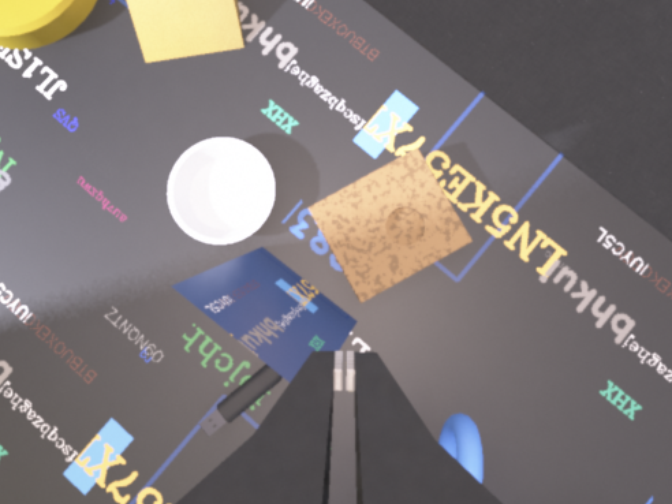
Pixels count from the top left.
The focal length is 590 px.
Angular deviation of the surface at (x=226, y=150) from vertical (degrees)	30°
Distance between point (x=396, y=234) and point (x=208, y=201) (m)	0.101 m
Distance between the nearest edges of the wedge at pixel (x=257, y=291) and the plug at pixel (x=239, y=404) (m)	0.011 m
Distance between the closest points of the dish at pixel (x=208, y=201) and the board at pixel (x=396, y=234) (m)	0.018 m
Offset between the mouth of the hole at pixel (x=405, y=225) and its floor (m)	0.004 m
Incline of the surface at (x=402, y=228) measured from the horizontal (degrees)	0°
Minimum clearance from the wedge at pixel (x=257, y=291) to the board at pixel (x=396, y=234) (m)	0.008 m
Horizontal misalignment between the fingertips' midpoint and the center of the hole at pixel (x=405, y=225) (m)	0.059 m
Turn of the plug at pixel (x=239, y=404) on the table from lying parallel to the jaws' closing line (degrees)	40°
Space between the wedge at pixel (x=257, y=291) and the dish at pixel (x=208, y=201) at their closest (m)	0.008 m
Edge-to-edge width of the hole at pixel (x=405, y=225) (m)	0.019 m
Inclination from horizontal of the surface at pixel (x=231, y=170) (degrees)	0°
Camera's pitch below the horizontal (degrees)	85°
